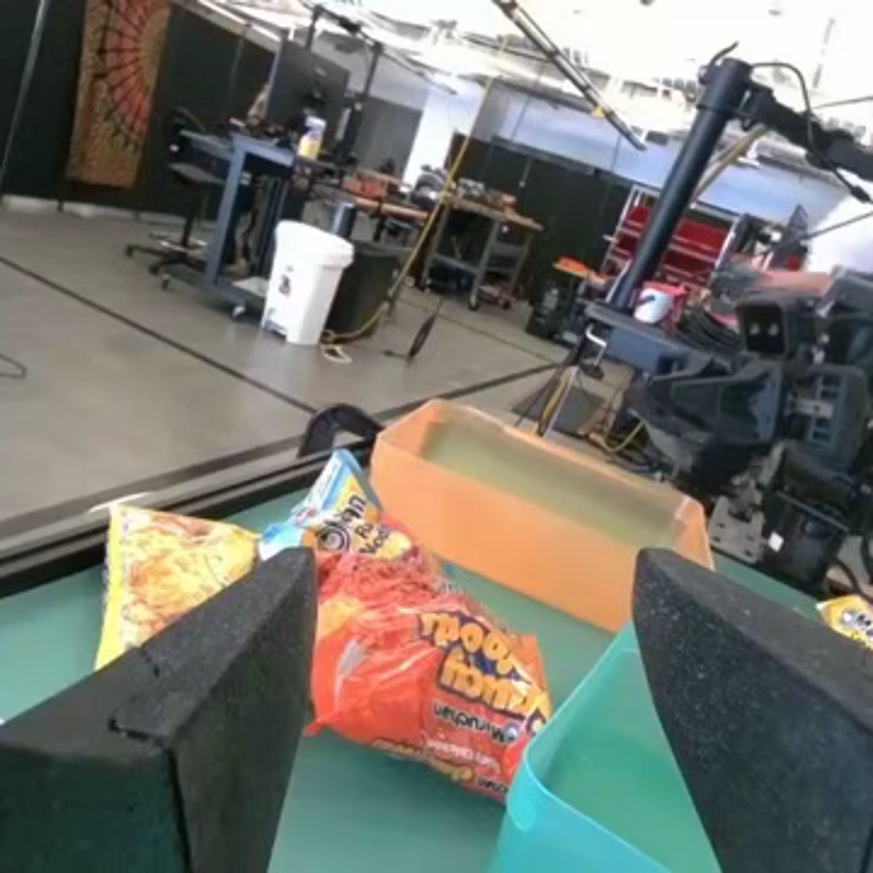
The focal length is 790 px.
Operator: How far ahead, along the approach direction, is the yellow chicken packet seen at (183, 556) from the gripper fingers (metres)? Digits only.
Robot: 0.257
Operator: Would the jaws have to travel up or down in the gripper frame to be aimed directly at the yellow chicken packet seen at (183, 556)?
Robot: down
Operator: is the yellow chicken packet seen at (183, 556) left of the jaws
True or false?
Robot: True
